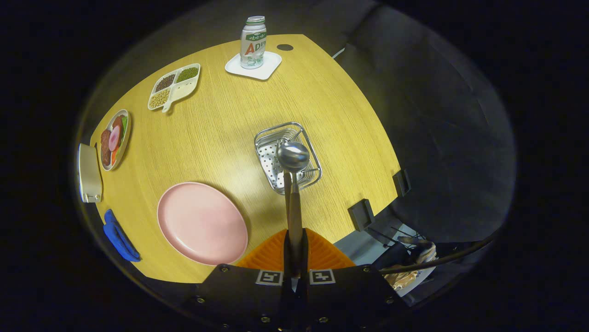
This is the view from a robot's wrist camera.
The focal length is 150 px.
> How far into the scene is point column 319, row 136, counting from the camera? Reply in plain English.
That's 12.9 inches.
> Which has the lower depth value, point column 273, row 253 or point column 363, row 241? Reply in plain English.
Point column 273, row 253 is closest.
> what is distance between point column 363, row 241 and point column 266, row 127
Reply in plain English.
~66.8 inches
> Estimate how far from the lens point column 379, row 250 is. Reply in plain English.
About 54.7 inches from the camera.
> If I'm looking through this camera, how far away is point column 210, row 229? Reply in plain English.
I'd say 9.1 inches.
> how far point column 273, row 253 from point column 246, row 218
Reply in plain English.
7.6 inches or so.
